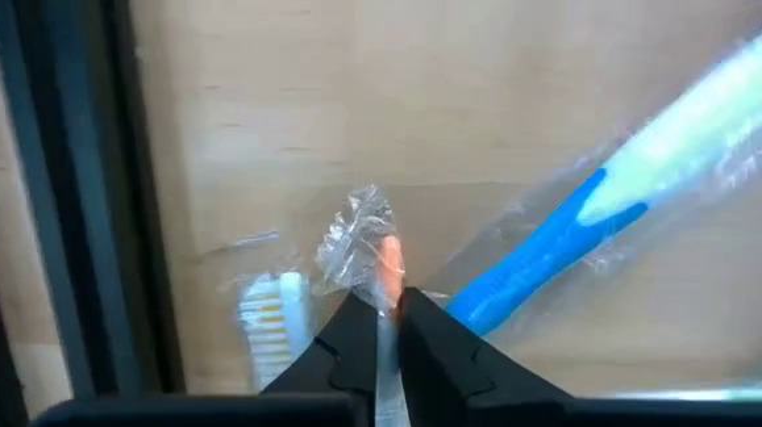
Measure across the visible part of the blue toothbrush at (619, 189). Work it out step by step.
Physical span ≈ 1.4 cm
Edges: (600, 167), (641, 216)
Apparent span = √((641 - 600)² + (216 - 167)²) = 64 px
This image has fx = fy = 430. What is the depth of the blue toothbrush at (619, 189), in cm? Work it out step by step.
Depth = focal length × physical span / apparent span = 430 × 1.4 / 64 = 9.4 cm
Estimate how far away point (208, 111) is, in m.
0.103
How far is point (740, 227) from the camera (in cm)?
9.4
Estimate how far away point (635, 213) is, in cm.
9.2
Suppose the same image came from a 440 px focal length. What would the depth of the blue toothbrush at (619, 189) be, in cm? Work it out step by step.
Depth = focal length × physical span / apparent span = 440 × 1.4 / 64 = 9.6 cm
